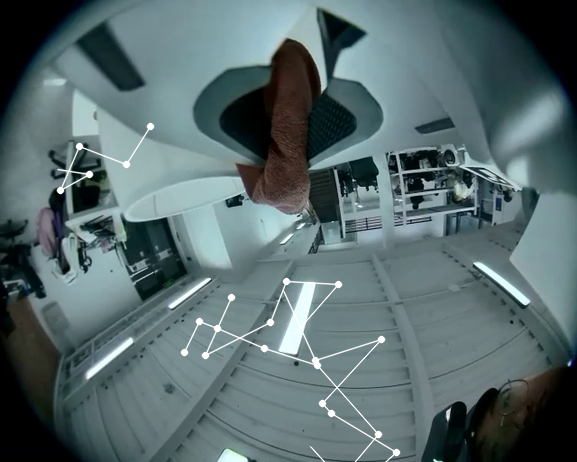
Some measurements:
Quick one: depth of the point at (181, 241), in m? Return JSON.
{"value_m": 3.62}
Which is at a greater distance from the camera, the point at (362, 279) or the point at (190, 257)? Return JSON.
{"value": "point at (190, 257)"}
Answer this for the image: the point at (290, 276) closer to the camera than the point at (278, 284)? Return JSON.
{"value": false}
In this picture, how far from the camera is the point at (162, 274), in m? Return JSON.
{"value_m": 3.11}
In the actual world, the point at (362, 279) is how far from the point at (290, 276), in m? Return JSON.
{"value_m": 1.62}
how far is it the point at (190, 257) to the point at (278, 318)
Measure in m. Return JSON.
{"value_m": 3.36}
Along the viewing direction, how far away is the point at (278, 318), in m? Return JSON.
{"value_m": 2.01}
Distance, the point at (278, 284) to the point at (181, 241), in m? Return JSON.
{"value_m": 3.36}
